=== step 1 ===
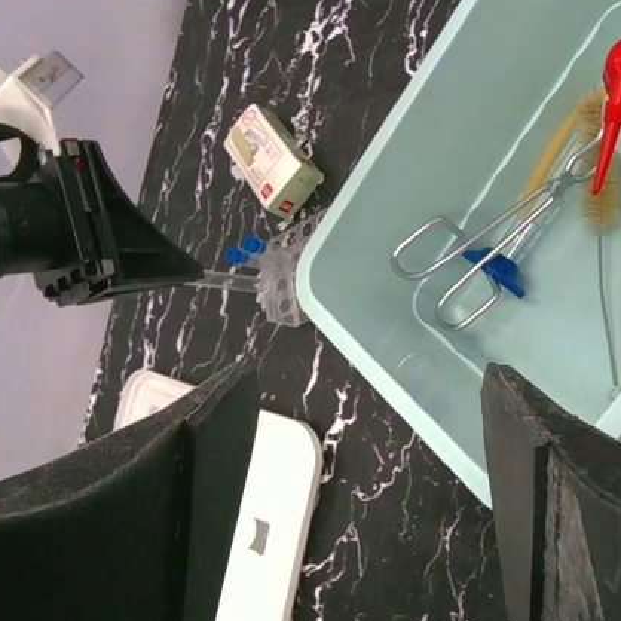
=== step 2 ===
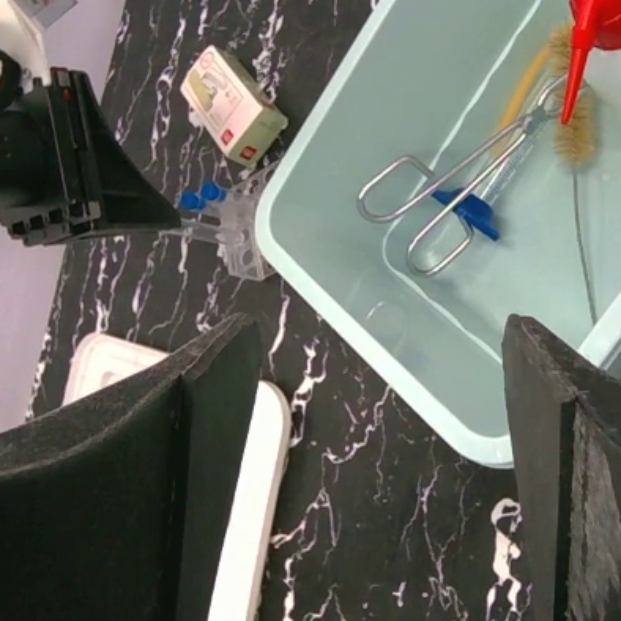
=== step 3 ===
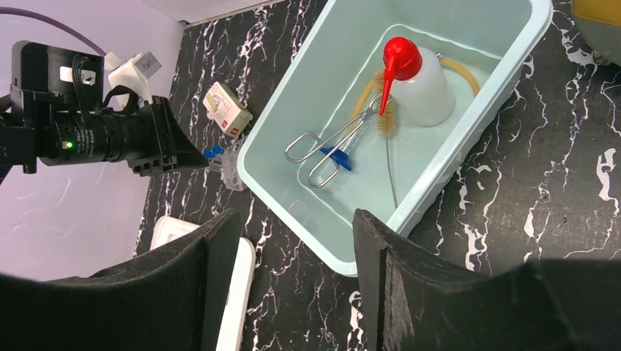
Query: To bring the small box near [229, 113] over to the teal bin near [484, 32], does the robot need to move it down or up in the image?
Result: Up.
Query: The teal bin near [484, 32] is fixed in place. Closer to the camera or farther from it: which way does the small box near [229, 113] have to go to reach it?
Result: Closer.
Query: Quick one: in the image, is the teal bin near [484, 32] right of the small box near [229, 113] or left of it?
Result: Right.
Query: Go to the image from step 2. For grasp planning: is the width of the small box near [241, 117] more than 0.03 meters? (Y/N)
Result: Y.
